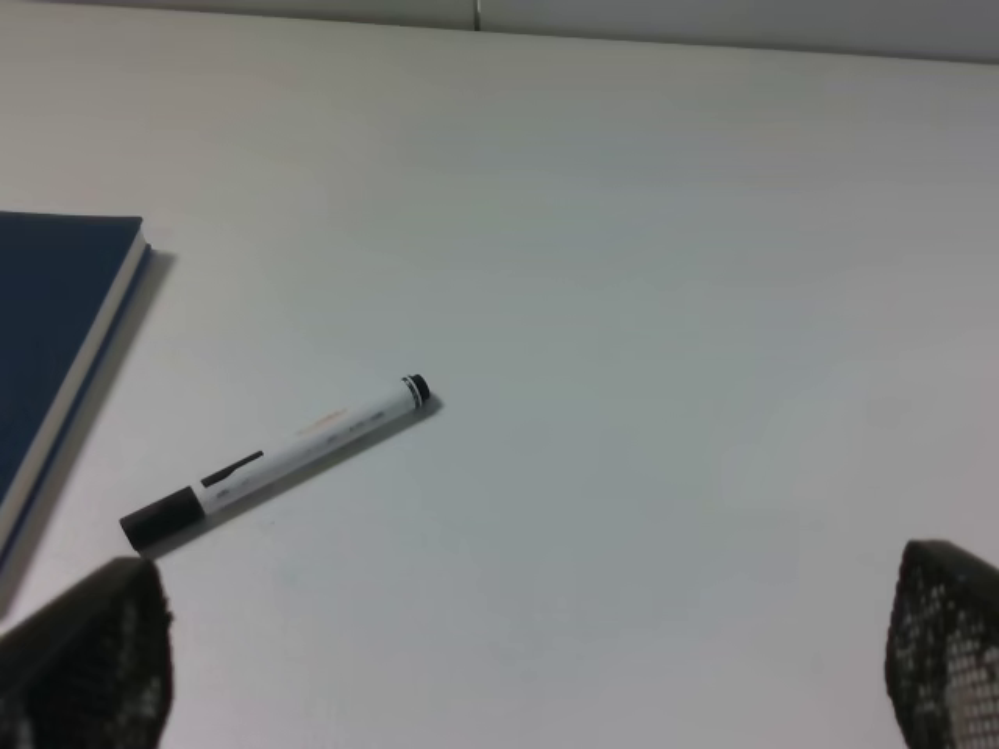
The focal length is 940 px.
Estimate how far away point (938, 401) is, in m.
0.45
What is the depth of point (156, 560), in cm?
39.4
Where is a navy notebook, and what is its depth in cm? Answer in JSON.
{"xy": [67, 266], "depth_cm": 47.5}
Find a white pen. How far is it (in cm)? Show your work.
Location: (189, 506)
Edge pixels: (128, 536), (426, 386)
Size in the image = sqrt((426 - 128)^2 + (536 - 386)^2) = 334 px
Actual size ≈ 14.2 cm
Depth = focal length * actual size / size in the image = 940 * 14.2 / 334 = 40.0 cm
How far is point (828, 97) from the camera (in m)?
0.61
